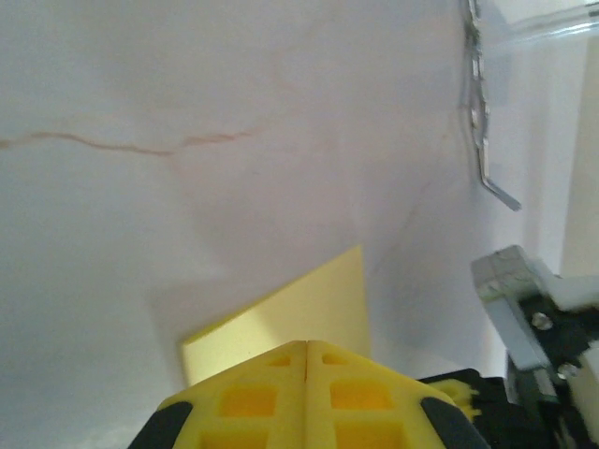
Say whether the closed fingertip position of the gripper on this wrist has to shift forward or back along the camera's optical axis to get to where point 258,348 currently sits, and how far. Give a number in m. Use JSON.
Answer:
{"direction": "forward", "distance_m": 0.045}

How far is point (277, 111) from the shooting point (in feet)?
0.439

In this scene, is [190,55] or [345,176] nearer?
[190,55]

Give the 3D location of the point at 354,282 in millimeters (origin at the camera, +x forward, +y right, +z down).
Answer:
(179, 26, 28)

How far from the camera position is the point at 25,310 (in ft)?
0.279

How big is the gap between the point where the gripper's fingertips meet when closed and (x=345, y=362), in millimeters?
18

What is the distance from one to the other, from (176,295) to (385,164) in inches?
4.83

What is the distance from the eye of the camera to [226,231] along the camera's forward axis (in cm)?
12.3

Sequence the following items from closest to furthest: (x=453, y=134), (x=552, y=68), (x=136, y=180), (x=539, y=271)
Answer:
(x=136, y=180) → (x=539, y=271) → (x=453, y=134) → (x=552, y=68)

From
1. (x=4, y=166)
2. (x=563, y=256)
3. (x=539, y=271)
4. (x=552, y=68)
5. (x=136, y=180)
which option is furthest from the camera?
(x=563, y=256)

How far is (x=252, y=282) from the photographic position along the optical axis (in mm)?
133

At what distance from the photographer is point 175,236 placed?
0.361 feet

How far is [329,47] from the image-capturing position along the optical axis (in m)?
0.150

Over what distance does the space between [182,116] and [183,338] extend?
2.68 inches

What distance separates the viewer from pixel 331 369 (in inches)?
2.94

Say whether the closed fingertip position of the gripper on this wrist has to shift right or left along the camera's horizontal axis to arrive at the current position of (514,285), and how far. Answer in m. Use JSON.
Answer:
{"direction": "right", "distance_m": 0.080}

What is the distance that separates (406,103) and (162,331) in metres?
0.163

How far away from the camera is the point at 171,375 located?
0.373 ft

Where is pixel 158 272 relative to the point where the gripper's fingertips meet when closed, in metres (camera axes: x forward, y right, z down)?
(0.014, -0.043, -0.021)

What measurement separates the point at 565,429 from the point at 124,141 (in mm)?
193

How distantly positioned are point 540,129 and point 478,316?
23.6 centimetres

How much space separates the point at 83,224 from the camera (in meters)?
0.092

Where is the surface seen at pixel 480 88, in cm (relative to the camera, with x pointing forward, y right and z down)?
(26.6, 13.2, -9.9)

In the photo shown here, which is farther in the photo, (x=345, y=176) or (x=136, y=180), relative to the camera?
(x=345, y=176)

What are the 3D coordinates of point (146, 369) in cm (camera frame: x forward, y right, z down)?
(10.7, -4.5, 4.3)

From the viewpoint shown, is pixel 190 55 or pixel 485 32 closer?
pixel 190 55

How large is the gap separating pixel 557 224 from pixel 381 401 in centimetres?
59.3
